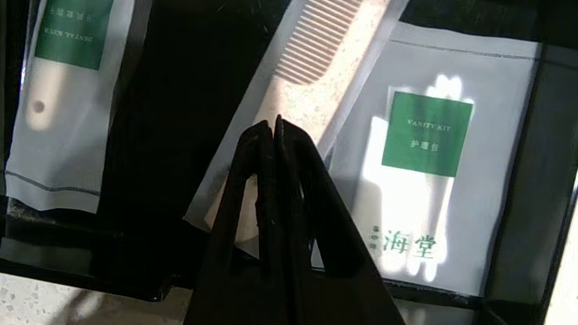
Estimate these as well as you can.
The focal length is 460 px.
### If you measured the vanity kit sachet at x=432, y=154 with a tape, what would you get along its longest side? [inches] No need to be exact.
4in

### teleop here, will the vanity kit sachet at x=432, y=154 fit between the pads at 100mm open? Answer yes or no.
yes

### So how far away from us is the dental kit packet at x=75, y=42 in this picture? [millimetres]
171mm

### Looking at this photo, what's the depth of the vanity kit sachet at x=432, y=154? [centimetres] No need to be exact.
17cm

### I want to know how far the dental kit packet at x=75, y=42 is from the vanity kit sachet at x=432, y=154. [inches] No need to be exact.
6in

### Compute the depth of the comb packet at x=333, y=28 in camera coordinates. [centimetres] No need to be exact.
17cm

